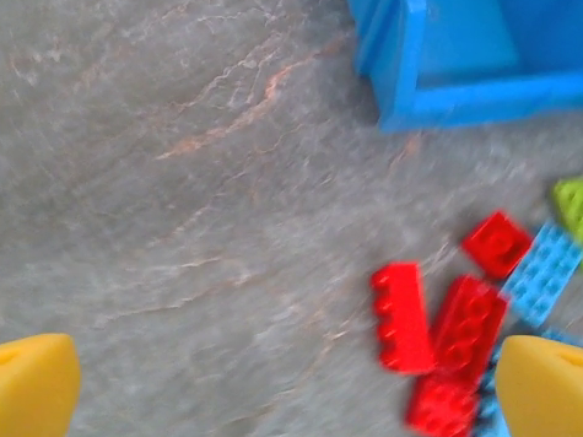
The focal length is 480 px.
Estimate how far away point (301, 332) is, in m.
0.307
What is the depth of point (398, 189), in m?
0.346
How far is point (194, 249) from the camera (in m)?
0.319
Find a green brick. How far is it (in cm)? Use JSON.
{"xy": [582, 201], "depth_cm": 34.4}
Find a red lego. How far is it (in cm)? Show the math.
Position in the image: (399, 306)
Endpoints: (390, 263), (409, 374)
Size in pixels = √((409 - 390)² + (374 - 263)²) = 113 px
Physical size ≈ 6.3 cm
Depth = focal length × physical size / size in pixels = 480 × 6.3 / 113 = 26.8 cm
